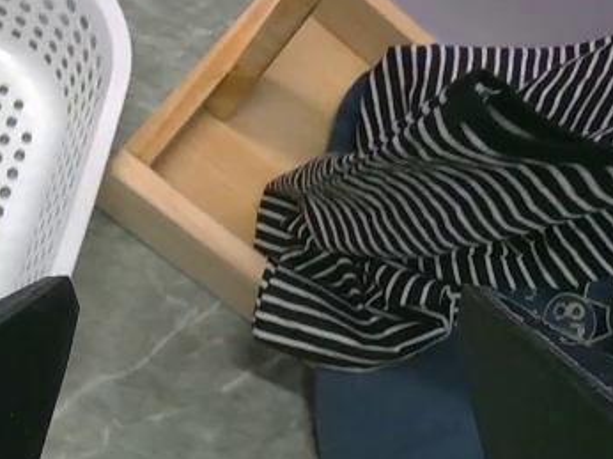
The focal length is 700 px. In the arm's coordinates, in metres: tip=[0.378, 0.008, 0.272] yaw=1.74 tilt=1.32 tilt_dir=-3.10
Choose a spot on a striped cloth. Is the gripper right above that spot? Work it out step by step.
Striped cloth: pixel (509, 167)
Spot straight below the gripper: (65, 426)
Error right in the image ~ 0.093 m
Error up in the image ~ 0.063 m
Image right, in the arm's axes = (cos(yaw), sin(yaw)) = (cos(1.74), sin(1.74)) = (-0.168, 0.986)
Image up, in the arm's axes = (-sin(yaw), cos(yaw)) = (-0.986, -0.168)
Move = error right * image right + error up * image up = 0.093 * (-0.168, 0.986) + 0.063 * (-0.986, -0.168) = (-0.078, 0.081) m
New position = tip + move = (0.378, 0.008) + (-0.078, 0.081) = (0.300, 0.089) m
Distance to move = sqrt((-0.078)**2 + 0.081**2) = 0.112 m
Lined up (within 0.02 m)? 0.112 >= 0.02, so no
